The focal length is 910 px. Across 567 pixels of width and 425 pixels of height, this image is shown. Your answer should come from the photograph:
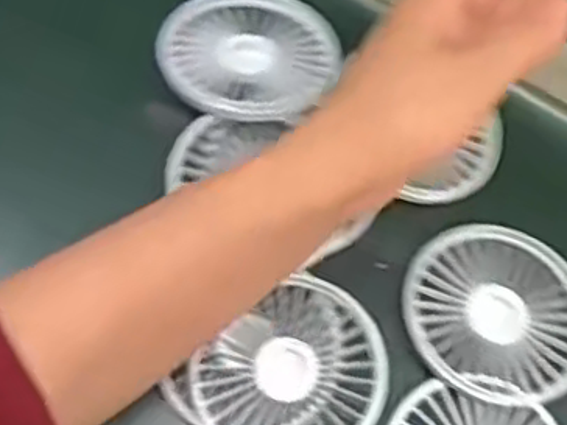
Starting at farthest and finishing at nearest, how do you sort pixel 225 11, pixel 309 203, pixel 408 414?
pixel 225 11 → pixel 408 414 → pixel 309 203

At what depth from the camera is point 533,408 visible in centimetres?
44.3

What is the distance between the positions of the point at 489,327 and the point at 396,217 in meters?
0.07

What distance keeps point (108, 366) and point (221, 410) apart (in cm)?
8.8

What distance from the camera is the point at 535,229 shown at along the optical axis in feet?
1.55

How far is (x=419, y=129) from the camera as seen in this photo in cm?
34.7

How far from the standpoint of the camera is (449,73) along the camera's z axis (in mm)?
344

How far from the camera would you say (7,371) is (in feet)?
1.12

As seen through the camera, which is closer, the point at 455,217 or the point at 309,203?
the point at 309,203

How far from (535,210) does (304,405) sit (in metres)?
0.16

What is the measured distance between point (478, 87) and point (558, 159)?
5.98 inches

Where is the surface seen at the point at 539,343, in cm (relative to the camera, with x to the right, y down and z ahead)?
(12.2, 6.2, 45.3)

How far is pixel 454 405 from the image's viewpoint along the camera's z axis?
44.0 cm

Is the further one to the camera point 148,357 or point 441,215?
point 441,215

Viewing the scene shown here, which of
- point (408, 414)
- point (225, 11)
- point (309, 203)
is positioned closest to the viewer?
point (309, 203)

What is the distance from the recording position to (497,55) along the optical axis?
34.7cm

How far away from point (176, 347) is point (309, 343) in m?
0.08

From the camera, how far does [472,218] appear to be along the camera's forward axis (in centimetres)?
47.3

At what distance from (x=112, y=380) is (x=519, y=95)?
0.852ft

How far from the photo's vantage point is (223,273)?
35.1 centimetres

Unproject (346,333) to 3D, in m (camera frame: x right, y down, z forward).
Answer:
(0.029, 0.057, 0.438)

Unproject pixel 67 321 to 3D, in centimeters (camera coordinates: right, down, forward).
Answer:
(-8.2, 4.1, 34.3)
